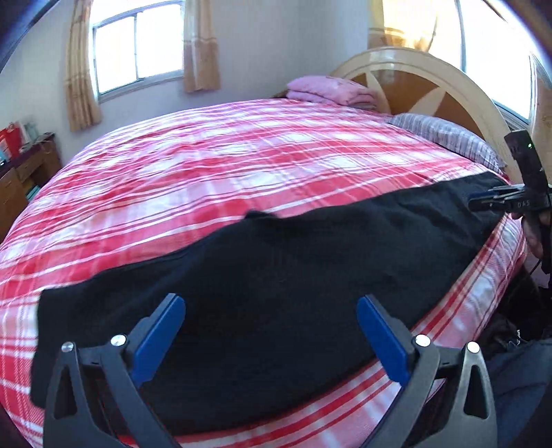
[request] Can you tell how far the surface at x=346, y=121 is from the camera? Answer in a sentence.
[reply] From where the picture was taken, the surface at x=346, y=121 is about 0.713 meters away.
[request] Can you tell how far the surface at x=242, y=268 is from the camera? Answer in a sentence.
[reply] From where the picture was taken, the surface at x=242, y=268 is about 0.171 meters away.
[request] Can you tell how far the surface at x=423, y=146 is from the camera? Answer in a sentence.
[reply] From where the picture was taken, the surface at x=423, y=146 is about 0.569 meters away.
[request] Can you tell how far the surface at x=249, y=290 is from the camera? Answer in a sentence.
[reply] From where the picture was taken, the surface at x=249, y=290 is about 0.159 meters away.
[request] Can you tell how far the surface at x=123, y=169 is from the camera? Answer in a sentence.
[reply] From where the picture was taken, the surface at x=123, y=169 is about 0.389 meters away.
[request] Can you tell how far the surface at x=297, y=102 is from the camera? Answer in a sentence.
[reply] From where the picture was taken, the surface at x=297, y=102 is about 1.149 meters away.
